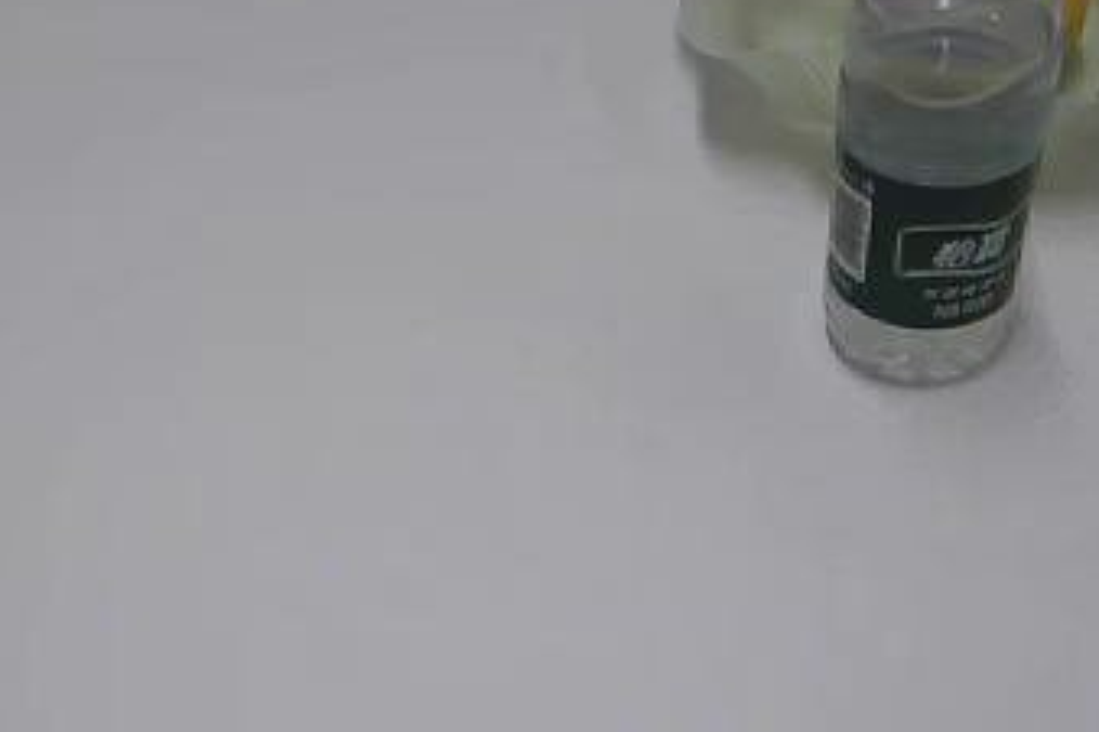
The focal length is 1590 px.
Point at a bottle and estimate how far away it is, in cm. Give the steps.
Location: (954, 56)
Edge pixels: (845, 74), (1051, 101)
Size in the image = √((1051 - 845)² + (101 - 74)²) = 208 px
Actual size ≈ 5.5 cm
Depth = focal length · actual size / size in the image = 1590 · 5.5 / 208 = 42.0 cm
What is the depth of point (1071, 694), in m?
0.42
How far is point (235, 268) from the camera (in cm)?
55.0
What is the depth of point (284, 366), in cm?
51.6
